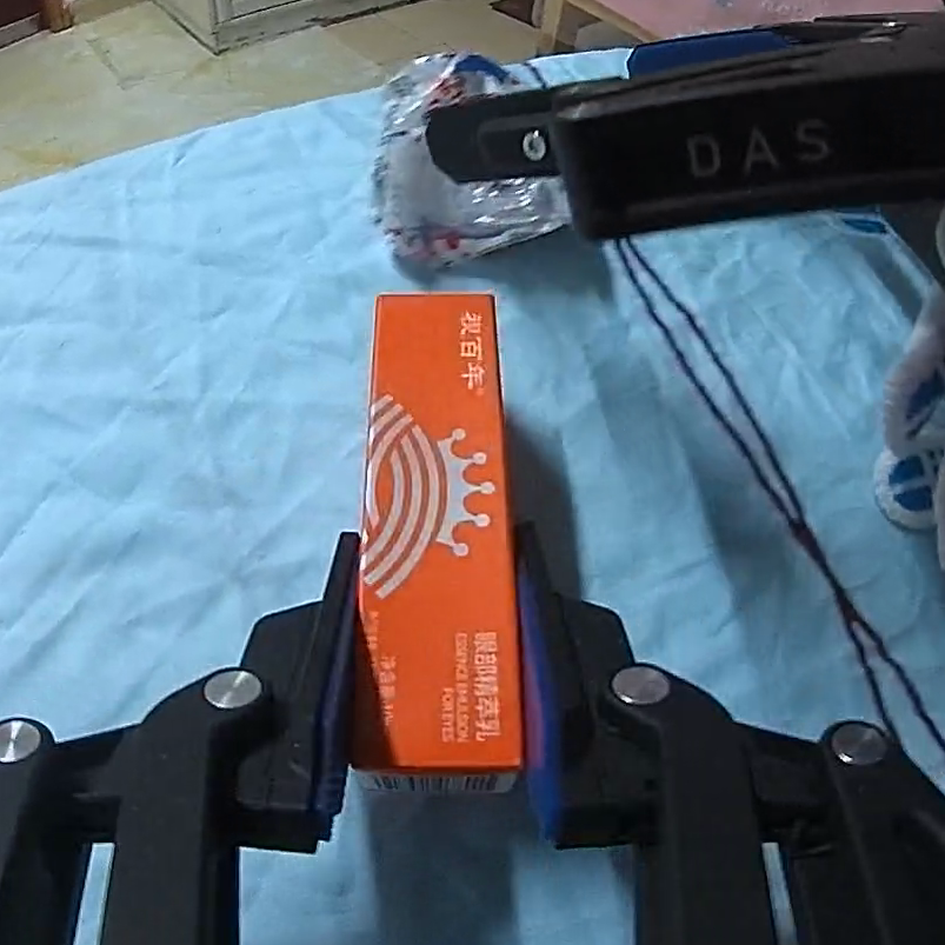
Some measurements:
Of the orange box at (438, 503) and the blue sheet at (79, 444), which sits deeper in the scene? The blue sheet
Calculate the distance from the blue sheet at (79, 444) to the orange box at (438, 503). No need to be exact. Approx. 4 inches
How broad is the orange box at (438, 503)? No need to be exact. Approx. 1 inch
